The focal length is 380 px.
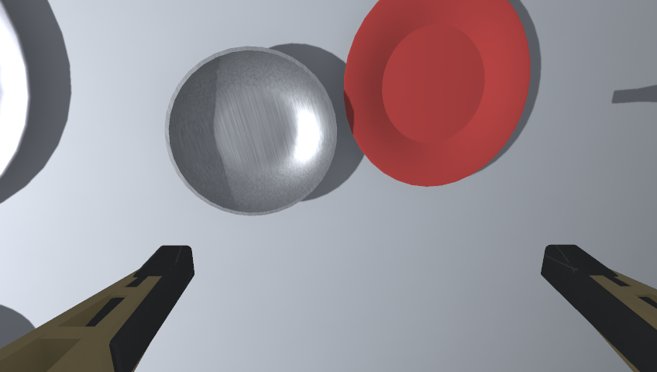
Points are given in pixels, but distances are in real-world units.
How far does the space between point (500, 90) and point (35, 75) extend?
411mm

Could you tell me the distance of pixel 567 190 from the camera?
46.6 centimetres

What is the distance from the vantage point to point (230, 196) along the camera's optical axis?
1.110 feet

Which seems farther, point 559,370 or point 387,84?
point 559,370

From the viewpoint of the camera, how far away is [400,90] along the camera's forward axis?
0.369 metres

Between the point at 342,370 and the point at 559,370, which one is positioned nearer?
the point at 342,370

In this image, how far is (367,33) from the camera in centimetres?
33.4

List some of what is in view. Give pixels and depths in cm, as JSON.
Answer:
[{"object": "plate", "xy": [436, 86], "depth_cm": 37.8}, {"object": "bowl", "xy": [250, 131], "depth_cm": 34.2}]

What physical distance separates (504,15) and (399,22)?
4.19 inches

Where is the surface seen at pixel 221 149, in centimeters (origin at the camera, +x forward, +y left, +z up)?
(34.0, 9.4, 3.3)

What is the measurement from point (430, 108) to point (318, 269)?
20.1 cm

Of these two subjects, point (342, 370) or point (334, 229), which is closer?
point (334, 229)

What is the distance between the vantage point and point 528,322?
1.679 ft

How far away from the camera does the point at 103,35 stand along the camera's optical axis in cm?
29.7

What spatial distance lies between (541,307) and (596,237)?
0.116 meters

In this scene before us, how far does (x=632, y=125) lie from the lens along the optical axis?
465 millimetres

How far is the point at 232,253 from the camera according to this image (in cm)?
37.3

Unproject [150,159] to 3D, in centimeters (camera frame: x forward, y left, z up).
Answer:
(33.0, 15.3, 2.3)
